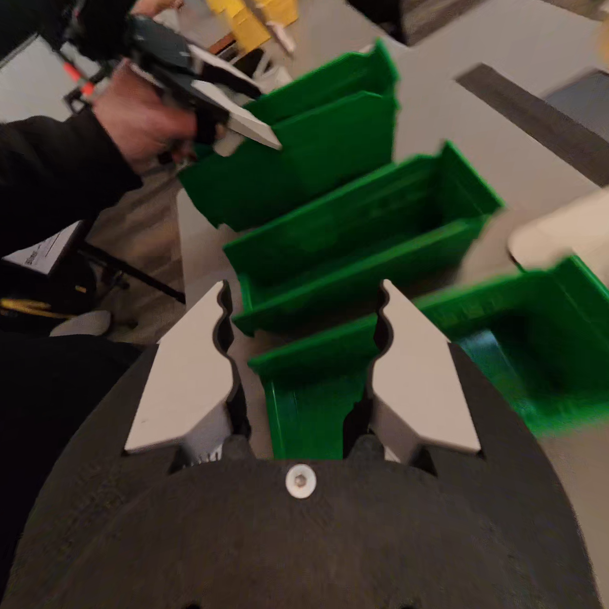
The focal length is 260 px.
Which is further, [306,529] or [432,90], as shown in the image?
[432,90]

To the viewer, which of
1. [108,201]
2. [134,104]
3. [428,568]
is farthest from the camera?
[108,201]

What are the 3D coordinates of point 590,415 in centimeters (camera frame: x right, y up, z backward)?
(17.7, -6.9, -15.9)

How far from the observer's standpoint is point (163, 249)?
2008mm

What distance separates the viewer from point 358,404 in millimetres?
289

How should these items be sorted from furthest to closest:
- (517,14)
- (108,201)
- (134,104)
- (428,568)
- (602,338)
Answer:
1. (517,14)
2. (108,201)
3. (134,104)
4. (602,338)
5. (428,568)

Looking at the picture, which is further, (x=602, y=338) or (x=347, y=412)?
(x=347, y=412)

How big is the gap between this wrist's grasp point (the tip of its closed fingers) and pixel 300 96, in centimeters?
32.0

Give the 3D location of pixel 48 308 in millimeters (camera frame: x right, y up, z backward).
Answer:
(-1361, -21, -1356)

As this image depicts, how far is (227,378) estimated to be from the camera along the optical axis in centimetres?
7.5

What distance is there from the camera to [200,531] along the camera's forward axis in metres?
0.043

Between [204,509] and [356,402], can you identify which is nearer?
[204,509]

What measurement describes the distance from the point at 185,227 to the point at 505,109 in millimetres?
583

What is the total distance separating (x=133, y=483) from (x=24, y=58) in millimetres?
4645

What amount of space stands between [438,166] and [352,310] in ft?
0.629

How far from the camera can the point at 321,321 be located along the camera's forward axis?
34.7cm

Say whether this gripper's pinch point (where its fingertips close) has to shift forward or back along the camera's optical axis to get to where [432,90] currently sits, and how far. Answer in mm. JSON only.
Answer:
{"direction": "forward", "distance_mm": 288}

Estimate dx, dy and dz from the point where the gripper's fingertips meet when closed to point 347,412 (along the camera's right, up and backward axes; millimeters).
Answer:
(49, -138, -140)

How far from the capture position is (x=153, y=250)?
205.1 cm

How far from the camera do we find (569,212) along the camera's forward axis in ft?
0.954

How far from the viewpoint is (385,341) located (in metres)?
0.100

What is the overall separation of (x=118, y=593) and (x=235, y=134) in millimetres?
347

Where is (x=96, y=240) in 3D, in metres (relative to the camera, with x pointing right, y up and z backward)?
(-1.994, 0.611, -2.454)

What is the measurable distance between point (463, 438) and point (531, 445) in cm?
1.5

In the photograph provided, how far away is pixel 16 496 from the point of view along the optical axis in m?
0.200

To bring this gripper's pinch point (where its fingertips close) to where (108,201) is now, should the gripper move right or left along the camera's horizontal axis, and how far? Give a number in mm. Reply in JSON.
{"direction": "left", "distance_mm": 229}

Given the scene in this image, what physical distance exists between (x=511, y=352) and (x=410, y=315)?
24.0 cm
